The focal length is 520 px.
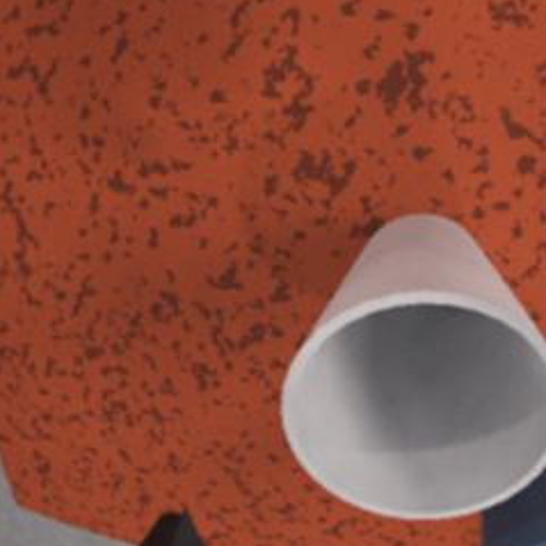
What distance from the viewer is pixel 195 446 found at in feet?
1.028

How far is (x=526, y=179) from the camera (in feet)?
0.674

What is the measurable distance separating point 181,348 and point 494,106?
19.9 cm

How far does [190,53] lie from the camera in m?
0.222

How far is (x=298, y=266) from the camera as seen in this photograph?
249 millimetres

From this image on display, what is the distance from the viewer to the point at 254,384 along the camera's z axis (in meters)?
0.283

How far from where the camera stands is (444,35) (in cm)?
19.3

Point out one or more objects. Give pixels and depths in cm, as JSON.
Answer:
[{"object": "cup", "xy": [423, 380], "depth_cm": 20.7}]

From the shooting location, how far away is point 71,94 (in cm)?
24.2

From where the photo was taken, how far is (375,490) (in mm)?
159

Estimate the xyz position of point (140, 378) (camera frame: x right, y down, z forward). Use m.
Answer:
(-0.080, 0.059, 0.301)

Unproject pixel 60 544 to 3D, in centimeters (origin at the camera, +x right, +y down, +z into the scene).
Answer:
(-99.6, 108.7, 193.5)
